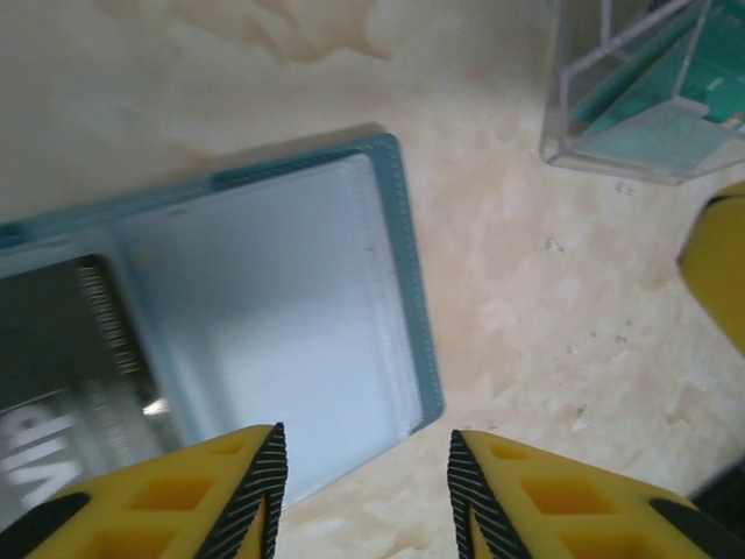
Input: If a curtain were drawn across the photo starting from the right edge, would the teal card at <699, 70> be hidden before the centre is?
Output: Yes.
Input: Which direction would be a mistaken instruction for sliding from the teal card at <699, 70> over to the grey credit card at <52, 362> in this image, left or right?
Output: Right.
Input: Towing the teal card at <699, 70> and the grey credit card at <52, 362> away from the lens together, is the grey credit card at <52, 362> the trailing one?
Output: Yes.
